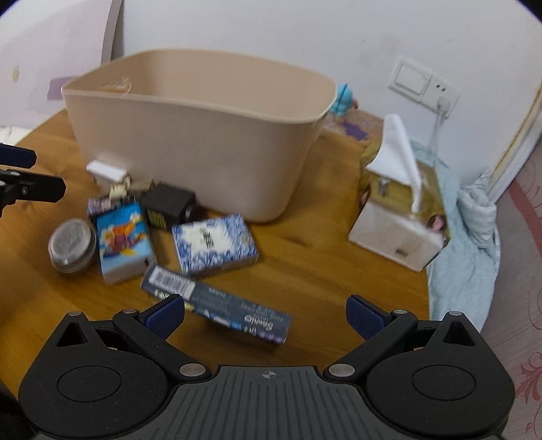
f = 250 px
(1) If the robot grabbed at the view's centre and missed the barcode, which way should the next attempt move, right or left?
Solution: Left
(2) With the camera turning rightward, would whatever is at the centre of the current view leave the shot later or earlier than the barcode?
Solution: Later
